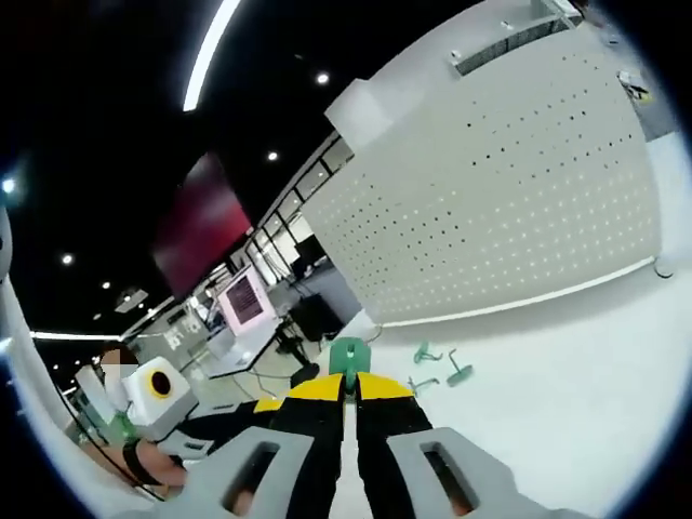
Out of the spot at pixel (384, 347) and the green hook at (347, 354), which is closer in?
The green hook at (347, 354)
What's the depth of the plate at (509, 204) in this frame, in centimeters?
26.6 centimeters
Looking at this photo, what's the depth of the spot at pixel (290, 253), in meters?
5.507 meters
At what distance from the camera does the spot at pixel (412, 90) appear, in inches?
78.9 inches
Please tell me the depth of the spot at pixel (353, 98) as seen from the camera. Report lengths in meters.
2.300 meters
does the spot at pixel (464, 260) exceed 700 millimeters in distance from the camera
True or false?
False
